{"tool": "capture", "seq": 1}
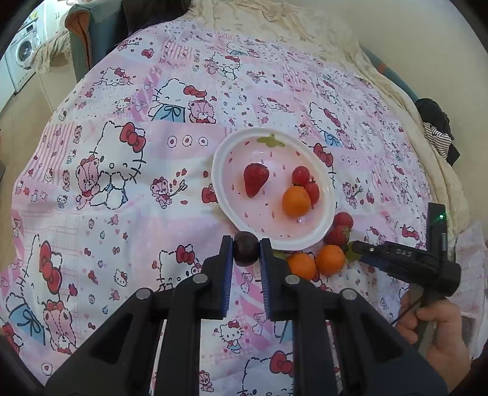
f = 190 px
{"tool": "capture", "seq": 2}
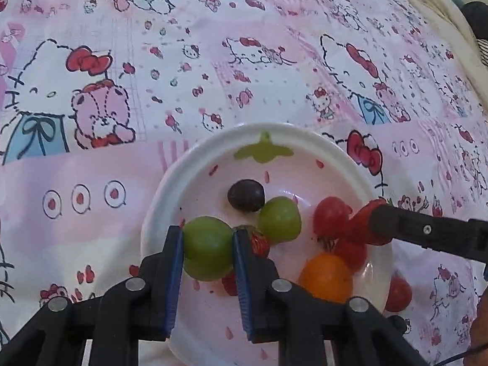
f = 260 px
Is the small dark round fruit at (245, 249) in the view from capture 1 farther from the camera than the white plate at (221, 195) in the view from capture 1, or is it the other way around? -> The more distant is the white plate.
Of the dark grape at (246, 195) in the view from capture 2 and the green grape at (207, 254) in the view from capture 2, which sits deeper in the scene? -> The dark grape, it's more distant.
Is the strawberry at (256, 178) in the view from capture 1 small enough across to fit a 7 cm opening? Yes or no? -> yes
